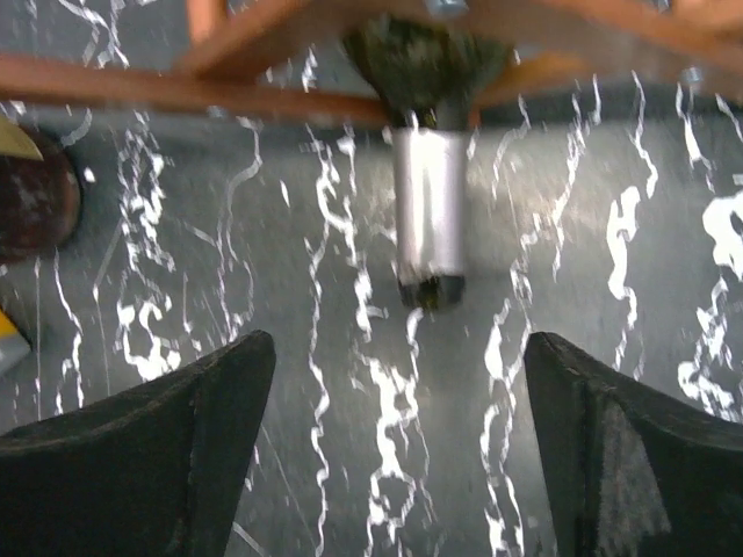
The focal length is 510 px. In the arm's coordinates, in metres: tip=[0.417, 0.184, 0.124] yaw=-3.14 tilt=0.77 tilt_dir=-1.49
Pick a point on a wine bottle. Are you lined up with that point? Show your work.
Wine bottle: at (7, 192)
Spot straight below the gripper: (415, 313)
Error right in the picture ≈ -0.176 m
Error up in the picture ≈ 0.050 m
Picture right, in the arm's axes = (cos(yaw), sin(yaw)) = (cos(-3.14), sin(-3.14)) = (-1.000, -0.002)
Picture up, in the arm's axes = (-sin(yaw), cos(yaw)) = (0.002, -1.000)
Move = error right × picture right + error up × picture up = -0.176 × (-1.000, -0.002) + 0.050 × (0.002, -1.000) = (0.176, -0.050) m
New position = tip + move = (0.417, 0.184) + (0.176, -0.050) = (0.593, 0.134) m
Length of the move = √(0.176² + (-0.050)²) = 0.183 m
Lined up (within 0.02 m)? 0.183 ≥ 0.02, so no
